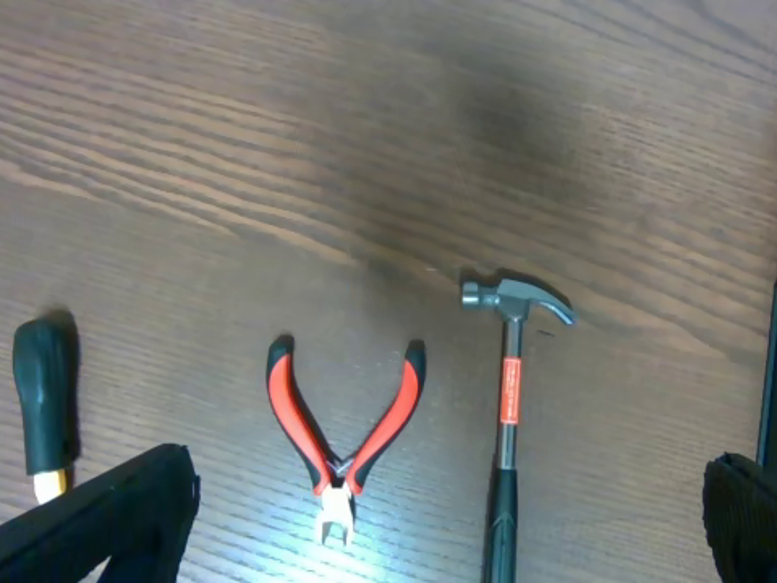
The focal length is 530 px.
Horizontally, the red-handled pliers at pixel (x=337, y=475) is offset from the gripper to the left.
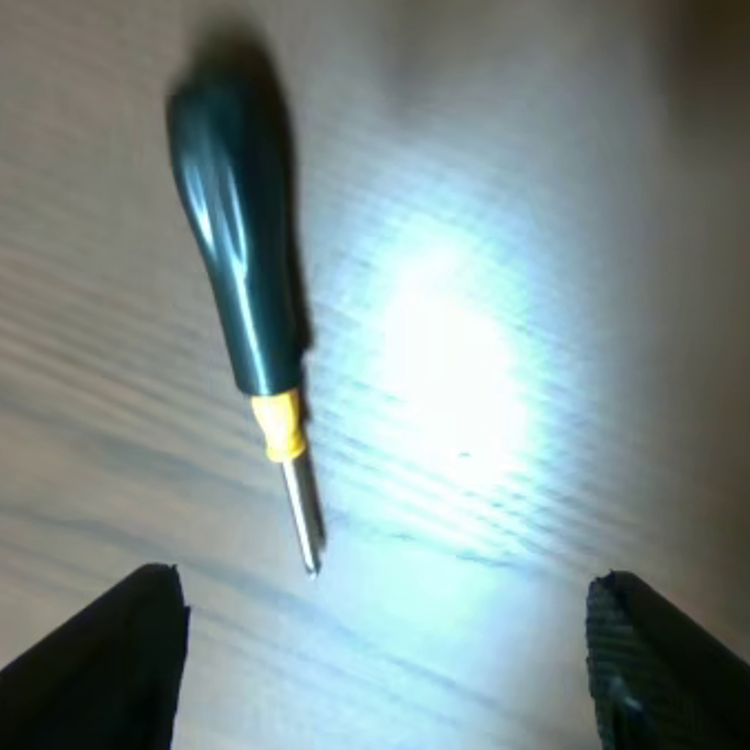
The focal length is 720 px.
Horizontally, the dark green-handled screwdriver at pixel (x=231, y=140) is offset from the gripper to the left.
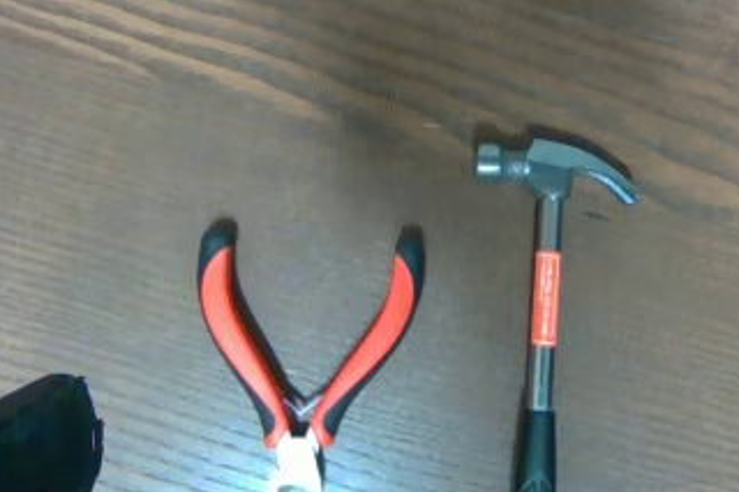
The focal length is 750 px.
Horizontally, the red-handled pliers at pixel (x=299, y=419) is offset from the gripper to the left.
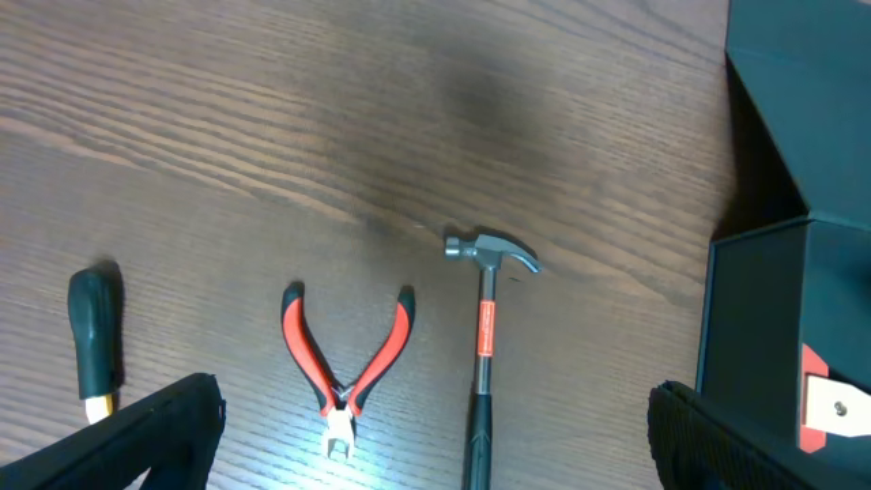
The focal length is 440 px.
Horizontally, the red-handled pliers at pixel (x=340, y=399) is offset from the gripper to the left.
